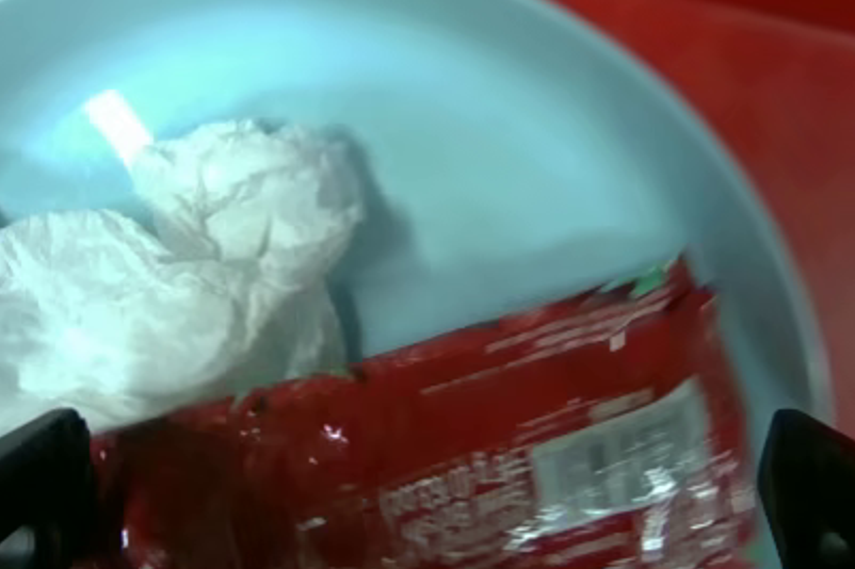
Input: how far is the red snack wrapper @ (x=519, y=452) off the gripper line vertically in the hand cam
Use millimetres.
Output: Down: 8 millimeters.
Input: Would the gripper have to move left or right to meet the red snack wrapper?
Output: Right.
Input: How far does the hand need to go straight ahead to be even with the red snack wrapper, in millimetres?
Output: 6 millimeters.
